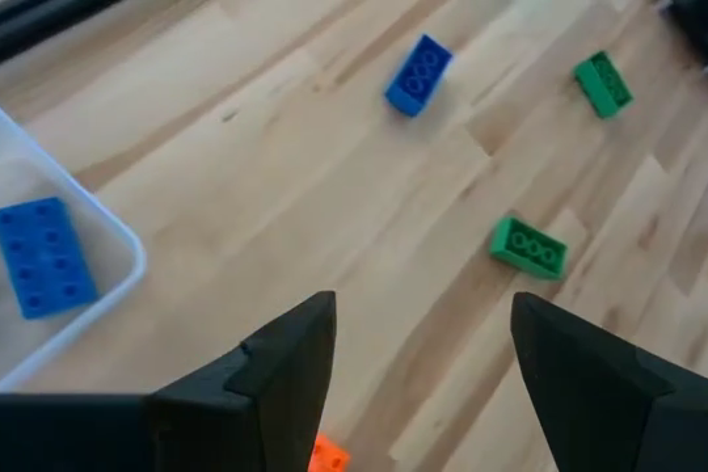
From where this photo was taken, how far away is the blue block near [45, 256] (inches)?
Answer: Its depth is about 9.3 inches.
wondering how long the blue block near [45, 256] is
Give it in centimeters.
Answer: Around 6.5 centimeters long.
